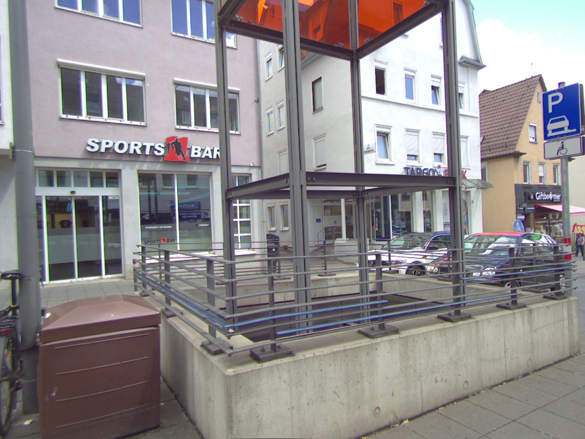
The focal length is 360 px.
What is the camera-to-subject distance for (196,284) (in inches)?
393

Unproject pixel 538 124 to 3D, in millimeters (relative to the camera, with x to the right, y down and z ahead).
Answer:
(3304, -1233, 5048)

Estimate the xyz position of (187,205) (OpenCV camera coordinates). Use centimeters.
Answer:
(-879, -110, 2943)

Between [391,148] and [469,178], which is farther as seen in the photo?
[469,178]

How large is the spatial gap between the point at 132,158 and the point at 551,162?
28.3 m

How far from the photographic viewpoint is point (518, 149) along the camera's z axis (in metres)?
24.2

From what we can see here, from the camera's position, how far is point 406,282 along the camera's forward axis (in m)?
6.22

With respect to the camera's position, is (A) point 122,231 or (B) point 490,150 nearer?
(A) point 122,231

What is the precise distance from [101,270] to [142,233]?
1.63 m

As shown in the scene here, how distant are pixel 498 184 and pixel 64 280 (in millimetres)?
24750

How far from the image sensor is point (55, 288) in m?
8.99

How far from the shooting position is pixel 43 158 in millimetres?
9724

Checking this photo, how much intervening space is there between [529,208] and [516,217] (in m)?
2.17

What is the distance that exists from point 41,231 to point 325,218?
13897 mm

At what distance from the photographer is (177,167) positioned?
38.7ft

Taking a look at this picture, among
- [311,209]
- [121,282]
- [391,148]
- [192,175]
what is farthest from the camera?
[311,209]

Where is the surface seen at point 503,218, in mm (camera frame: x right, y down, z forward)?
(13578, -41, 24008)

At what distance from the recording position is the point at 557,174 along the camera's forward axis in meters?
27.0

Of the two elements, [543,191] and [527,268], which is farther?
[543,191]

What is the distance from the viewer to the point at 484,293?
5.09 meters

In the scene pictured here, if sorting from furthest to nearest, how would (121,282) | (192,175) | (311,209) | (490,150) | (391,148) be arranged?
(490,150), (311,209), (391,148), (192,175), (121,282)

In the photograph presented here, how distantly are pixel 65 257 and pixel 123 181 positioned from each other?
9.04 feet

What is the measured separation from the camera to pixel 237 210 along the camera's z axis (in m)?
14.7
